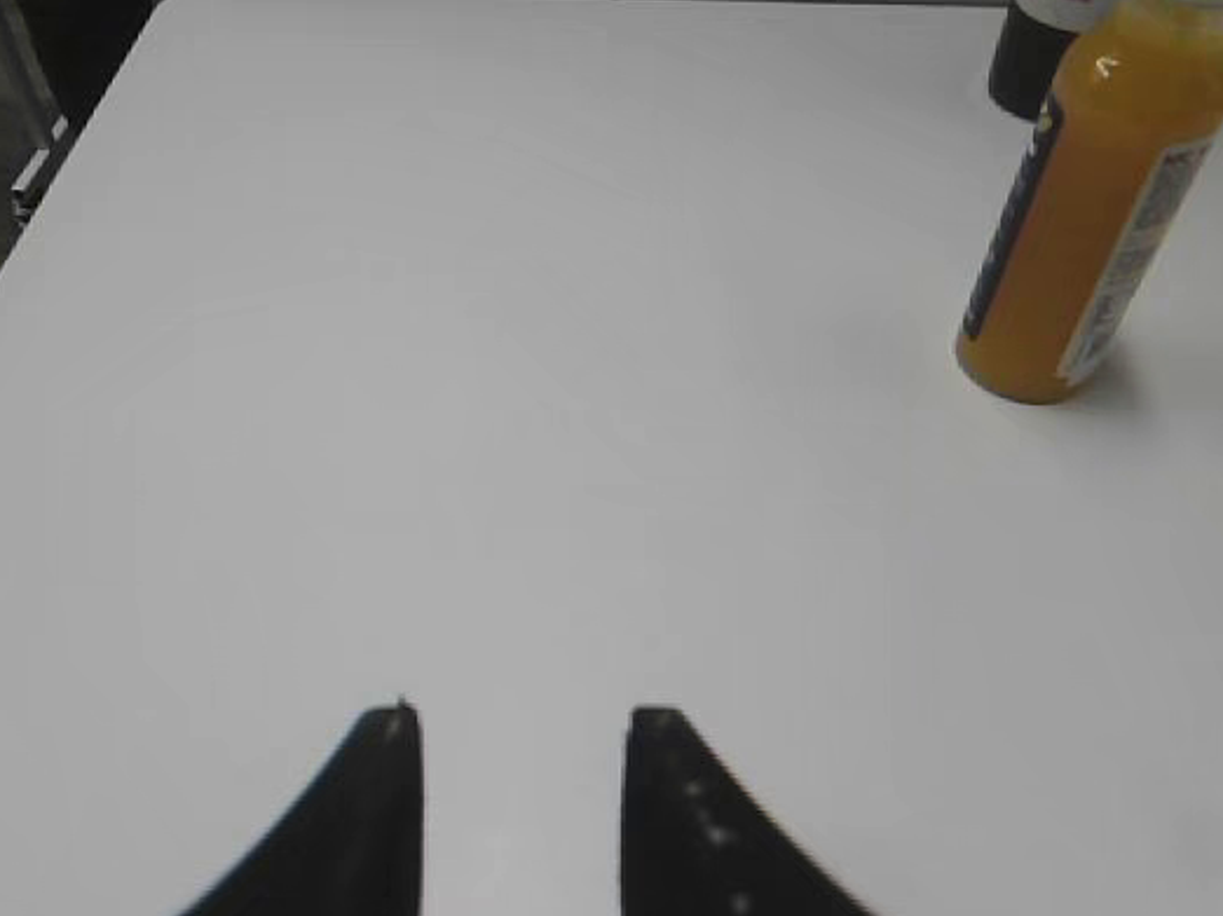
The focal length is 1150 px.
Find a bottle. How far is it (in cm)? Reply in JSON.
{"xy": [1142, 90], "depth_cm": 36.5}
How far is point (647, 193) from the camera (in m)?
0.563
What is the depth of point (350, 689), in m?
0.395
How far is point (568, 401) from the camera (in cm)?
47.6
